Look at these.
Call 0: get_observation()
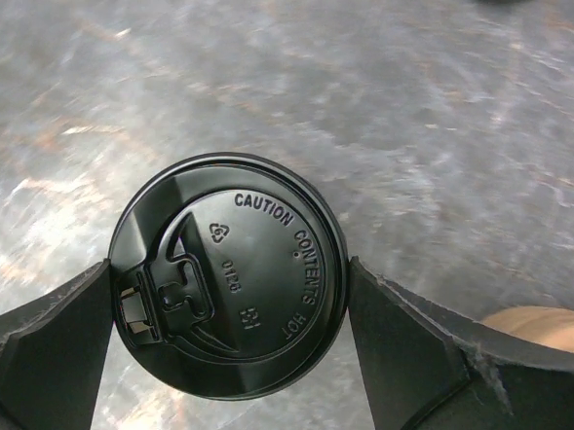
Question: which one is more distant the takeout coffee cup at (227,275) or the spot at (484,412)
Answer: the takeout coffee cup at (227,275)

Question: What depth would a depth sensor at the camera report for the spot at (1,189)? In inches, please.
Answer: roughly 9.1 in

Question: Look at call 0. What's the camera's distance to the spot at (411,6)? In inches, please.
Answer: roughly 10.2 in

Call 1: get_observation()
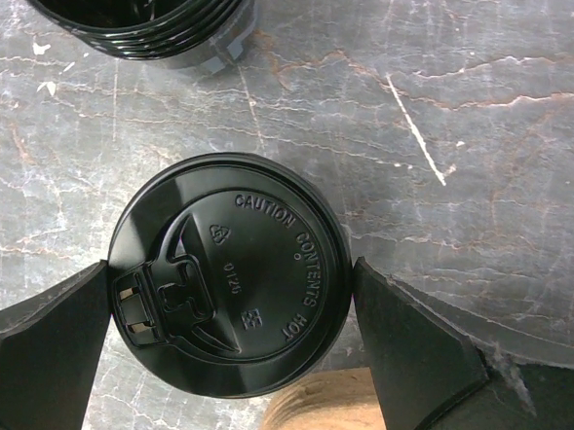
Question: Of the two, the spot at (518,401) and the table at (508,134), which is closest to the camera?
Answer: the spot at (518,401)

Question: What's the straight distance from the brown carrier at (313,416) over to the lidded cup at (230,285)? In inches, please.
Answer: roughly 3.1 in

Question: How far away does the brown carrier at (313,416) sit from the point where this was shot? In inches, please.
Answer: roughly 7.0 in

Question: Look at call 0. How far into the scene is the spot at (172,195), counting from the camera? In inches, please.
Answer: roughly 5.4 in

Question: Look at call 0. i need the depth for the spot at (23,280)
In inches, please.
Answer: roughly 9.1 in

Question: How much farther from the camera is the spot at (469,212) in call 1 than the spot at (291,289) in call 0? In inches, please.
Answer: 4.2 in

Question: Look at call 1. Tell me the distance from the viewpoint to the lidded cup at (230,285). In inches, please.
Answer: roughly 5.5 in

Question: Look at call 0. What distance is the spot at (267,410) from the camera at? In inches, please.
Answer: roughly 9.9 in

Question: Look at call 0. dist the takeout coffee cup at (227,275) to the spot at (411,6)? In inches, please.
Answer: roughly 8.2 in

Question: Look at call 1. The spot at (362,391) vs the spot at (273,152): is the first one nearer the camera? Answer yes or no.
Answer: yes

